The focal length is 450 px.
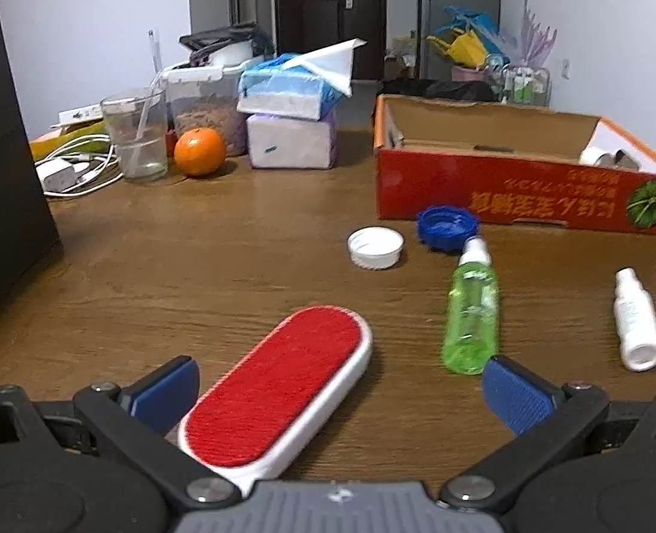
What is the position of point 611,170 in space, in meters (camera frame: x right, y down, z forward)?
(0.271, -0.090, 0.359)

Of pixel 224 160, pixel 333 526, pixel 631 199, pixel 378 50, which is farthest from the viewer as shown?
pixel 378 50

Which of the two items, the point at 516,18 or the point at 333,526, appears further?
the point at 516,18

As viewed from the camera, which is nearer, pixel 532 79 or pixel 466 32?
pixel 532 79

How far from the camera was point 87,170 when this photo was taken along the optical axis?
1.853 feet

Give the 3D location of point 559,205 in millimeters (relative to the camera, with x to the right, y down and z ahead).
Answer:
(223, -58, 389)

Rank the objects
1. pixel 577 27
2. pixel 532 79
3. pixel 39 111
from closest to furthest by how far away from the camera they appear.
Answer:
1. pixel 577 27
2. pixel 532 79
3. pixel 39 111

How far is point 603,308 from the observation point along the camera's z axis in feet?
0.99

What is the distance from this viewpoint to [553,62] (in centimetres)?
179.0

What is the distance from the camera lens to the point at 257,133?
20.19 inches

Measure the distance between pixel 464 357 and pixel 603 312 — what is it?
14.2cm

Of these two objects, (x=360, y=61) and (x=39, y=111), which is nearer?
(x=39, y=111)

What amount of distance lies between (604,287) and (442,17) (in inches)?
112.66

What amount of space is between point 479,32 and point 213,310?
8.521 feet

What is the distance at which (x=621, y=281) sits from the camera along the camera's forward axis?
298 mm

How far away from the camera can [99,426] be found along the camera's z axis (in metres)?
0.08

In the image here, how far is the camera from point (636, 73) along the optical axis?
3.647 ft

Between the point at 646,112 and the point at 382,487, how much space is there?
4.974ft

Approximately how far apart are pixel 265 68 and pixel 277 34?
449.5cm

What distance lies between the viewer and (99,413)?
81mm

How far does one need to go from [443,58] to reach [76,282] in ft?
9.56

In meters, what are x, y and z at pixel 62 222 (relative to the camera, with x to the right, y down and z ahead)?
(-0.304, -0.047, 0.446)

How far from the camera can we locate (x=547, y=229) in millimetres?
403
